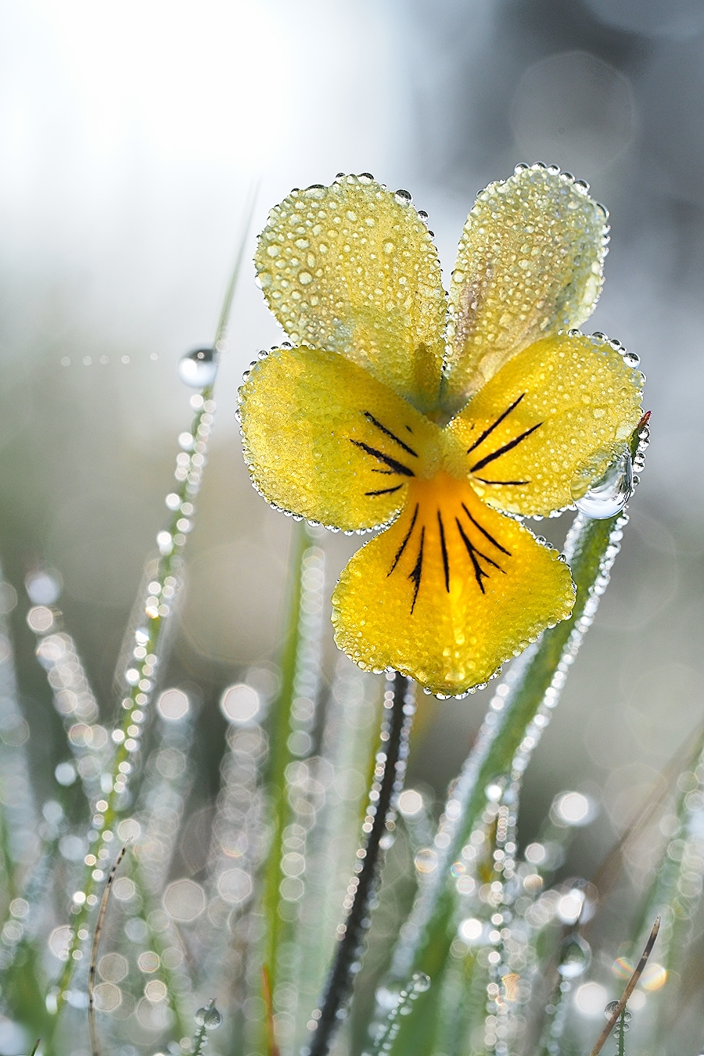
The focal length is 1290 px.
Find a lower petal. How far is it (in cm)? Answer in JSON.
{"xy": [449, 591], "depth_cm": 5.4}
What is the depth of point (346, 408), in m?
0.055
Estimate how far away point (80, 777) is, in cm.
8.3
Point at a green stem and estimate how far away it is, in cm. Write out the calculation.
Position in the image: (150, 652)
Opposite edges: (48, 1046), (251, 202)
Apparent size = √((251 - 48)² + (1046 - 202)²) = 868 px
True size ≈ 4.3 cm
Depth = focal length · true size / apparent size = 1290 · 4.3 / 868 = 6.4 cm
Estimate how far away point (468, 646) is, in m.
0.053
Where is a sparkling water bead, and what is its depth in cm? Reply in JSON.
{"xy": [609, 490], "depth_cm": 5.4}
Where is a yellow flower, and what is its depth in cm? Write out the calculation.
Position in the image: (438, 411)
Opposite edges: (404, 192), (447, 694)
Apparent size = √((447 - 404)² + (694 - 192)²) = 504 px
True size ≈ 2.1 cm
Depth = focal length · true size / apparent size = 1290 · 2.1 / 504 = 5.4 cm
